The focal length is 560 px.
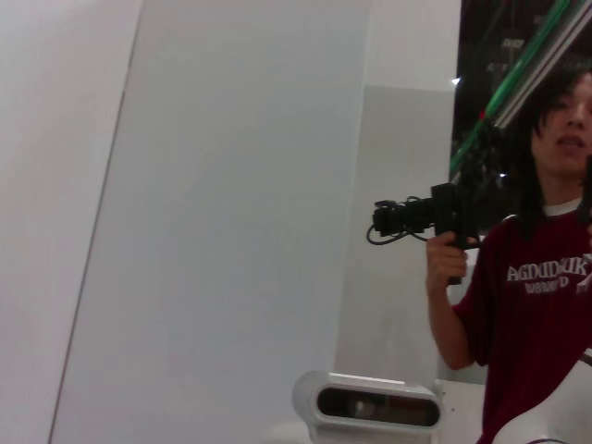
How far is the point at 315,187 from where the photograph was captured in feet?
2.957

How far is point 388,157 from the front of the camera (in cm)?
204.6

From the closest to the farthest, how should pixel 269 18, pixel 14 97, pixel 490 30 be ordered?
pixel 14 97 < pixel 269 18 < pixel 490 30

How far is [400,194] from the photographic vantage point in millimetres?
2013

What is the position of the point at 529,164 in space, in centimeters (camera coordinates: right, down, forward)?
(49.0, -12.4, 116.2)

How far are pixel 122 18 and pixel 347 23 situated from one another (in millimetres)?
371

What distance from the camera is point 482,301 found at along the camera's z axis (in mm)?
1167

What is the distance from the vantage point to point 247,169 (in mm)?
900

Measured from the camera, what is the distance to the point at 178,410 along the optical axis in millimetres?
814

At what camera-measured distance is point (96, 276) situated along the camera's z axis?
0.843m

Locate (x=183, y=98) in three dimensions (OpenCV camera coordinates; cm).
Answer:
(-17.3, -20.5, 92.0)

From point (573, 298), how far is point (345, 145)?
1.604 feet

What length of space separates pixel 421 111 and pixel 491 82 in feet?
14.927

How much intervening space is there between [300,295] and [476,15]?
5258 millimetres

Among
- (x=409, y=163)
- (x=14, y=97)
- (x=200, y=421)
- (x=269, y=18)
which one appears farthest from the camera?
(x=409, y=163)

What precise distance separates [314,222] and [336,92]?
227 mm

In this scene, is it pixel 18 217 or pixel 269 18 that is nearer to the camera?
pixel 18 217

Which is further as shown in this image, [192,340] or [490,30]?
[490,30]

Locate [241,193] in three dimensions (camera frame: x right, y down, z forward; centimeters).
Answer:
(-7.6, -4.9, 89.0)

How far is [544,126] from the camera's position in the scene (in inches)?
44.24

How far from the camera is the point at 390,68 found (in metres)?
2.145

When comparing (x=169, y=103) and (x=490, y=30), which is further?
(x=490, y=30)

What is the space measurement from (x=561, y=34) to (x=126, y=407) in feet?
12.819
